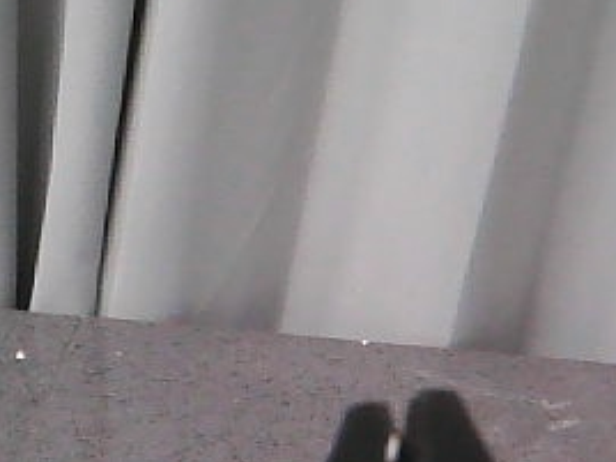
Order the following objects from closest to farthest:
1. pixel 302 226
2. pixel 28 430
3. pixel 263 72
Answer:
1. pixel 28 430
2. pixel 263 72
3. pixel 302 226

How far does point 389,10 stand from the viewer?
0.69 metres

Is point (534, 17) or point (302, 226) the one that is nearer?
point (534, 17)

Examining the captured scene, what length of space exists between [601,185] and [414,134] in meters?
0.14

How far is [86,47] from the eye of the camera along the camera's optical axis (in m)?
0.66

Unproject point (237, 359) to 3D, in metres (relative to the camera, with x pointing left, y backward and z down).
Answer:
(0.044, -0.722, 0.080)

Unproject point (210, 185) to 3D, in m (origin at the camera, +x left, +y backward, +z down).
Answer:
(0.061, -0.719, -0.029)

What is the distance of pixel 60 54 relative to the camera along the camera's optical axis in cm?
67.0

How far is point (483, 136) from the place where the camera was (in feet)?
2.27

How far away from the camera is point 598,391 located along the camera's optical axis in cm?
73.1

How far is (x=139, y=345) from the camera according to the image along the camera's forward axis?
2.371ft

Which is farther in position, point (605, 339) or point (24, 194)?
point (605, 339)

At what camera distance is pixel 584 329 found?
0.79 metres

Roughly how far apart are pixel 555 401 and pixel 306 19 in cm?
28.7

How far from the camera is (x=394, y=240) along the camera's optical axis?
2.449ft

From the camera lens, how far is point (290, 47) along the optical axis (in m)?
0.70

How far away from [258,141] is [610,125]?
23.0 centimetres

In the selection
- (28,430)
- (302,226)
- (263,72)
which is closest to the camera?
(28,430)

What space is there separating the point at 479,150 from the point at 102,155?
9.07 inches

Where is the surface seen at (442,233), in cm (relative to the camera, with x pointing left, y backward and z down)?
(-8.7, -72.7, 0.2)

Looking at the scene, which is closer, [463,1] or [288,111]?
[463,1]

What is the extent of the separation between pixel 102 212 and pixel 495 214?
0.813 feet

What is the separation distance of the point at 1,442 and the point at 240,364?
15.3 cm
